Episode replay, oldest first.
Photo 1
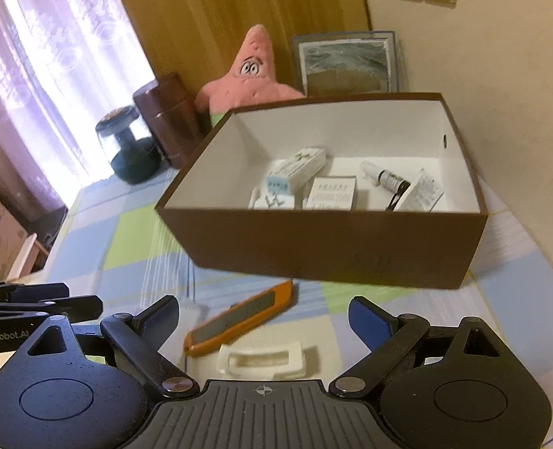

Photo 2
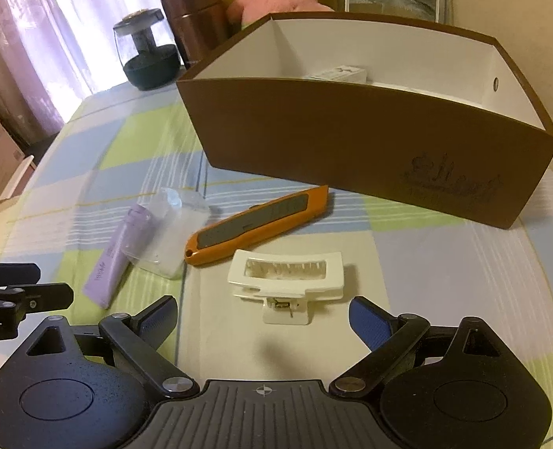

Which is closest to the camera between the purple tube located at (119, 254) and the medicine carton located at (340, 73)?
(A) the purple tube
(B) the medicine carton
A
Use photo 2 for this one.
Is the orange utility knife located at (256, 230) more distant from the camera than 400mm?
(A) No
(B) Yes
A
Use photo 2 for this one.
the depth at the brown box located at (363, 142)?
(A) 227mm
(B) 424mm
A
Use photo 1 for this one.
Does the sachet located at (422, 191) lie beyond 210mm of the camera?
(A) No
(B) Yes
B
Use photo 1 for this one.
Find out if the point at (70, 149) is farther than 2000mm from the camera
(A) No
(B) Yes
A
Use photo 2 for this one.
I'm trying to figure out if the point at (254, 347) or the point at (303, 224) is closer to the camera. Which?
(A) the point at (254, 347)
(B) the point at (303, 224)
A
